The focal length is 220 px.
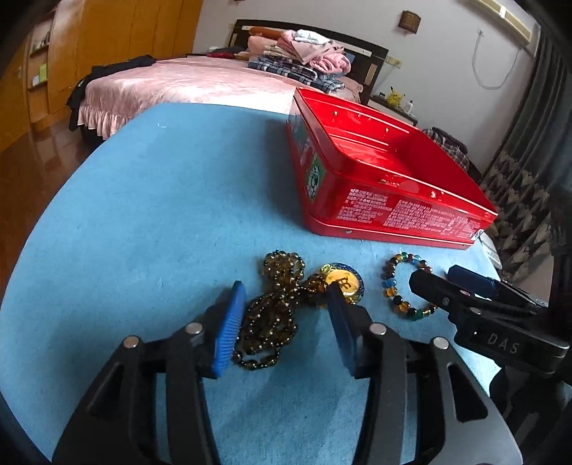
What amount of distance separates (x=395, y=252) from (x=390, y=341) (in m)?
0.133

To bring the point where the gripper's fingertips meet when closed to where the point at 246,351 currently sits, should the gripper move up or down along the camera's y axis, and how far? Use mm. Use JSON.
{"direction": "down", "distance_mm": 25}

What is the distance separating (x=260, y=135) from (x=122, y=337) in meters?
0.272

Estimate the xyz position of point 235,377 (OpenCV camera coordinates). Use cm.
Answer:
(-2.6, 7.1, 9.1)

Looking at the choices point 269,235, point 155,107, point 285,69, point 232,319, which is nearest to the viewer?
point 232,319

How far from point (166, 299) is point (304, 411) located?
0.097 meters

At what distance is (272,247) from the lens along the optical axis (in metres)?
0.152

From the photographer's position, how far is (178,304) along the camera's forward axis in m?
0.108

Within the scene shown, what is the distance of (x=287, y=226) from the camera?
0.170 m

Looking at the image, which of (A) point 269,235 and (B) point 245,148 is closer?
(A) point 269,235

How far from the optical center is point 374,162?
30.9 cm

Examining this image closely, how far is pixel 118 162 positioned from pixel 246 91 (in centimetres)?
62.2

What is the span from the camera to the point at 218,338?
0.232 feet

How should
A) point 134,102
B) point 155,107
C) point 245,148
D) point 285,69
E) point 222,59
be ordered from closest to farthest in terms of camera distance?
1. point 245,148
2. point 155,107
3. point 134,102
4. point 285,69
5. point 222,59

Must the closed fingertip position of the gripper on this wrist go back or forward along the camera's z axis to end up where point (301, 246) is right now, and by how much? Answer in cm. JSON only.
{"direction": "forward", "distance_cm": 2.9}

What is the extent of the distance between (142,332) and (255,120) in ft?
1.052

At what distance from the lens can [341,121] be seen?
1.030ft

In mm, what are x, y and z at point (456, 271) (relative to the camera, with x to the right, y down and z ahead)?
(168, 36, 169)

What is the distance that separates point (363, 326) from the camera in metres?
0.078

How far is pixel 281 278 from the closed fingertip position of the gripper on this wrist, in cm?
0.9

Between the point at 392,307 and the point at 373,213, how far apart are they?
2.85 inches

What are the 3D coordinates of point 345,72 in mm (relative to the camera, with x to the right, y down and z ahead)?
(391, -1107, 1161)

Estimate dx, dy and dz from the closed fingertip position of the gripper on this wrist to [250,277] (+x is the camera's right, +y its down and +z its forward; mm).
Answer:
(-23, -9, 2)

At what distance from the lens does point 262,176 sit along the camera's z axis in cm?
20.7

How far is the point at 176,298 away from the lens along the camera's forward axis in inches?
4.34

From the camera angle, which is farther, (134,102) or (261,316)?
(134,102)
